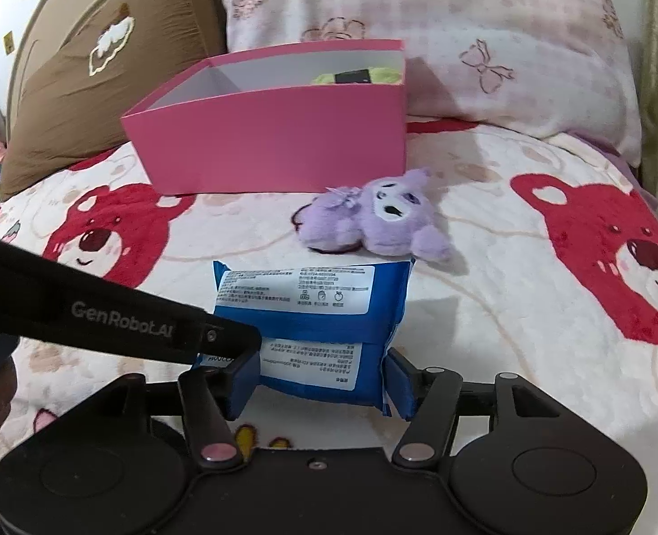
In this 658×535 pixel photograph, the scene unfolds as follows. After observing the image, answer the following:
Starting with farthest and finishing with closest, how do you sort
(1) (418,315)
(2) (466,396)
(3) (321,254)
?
(3) (321,254) → (1) (418,315) → (2) (466,396)

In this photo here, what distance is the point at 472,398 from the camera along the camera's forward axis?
0.081 metres

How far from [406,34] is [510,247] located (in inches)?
12.89

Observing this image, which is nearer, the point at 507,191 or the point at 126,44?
the point at 507,191

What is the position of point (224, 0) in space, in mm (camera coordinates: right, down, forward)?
(-172, -462, 419)

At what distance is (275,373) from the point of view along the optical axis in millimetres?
141

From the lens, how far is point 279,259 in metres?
0.257

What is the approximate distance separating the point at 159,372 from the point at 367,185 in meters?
0.205

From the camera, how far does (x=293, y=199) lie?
31.2 centimetres

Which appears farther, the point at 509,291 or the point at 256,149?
the point at 256,149

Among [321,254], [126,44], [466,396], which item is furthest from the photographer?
[126,44]

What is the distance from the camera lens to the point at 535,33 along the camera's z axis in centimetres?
29.4

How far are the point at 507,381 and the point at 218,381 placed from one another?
86mm

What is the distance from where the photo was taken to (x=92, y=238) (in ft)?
1.034

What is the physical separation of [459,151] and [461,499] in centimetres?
35.8

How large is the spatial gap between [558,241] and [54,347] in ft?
1.409

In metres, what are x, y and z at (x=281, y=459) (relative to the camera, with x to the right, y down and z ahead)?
(-0.009, 0.036, 0.055)

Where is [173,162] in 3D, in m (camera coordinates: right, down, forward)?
(-0.163, -0.111, 0.313)

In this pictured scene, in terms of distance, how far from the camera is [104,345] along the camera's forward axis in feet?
0.246

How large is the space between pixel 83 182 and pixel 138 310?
1.737 ft

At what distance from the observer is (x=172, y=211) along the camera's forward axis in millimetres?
329

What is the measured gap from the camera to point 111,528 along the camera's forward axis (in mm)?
30

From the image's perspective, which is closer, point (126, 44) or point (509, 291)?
point (509, 291)
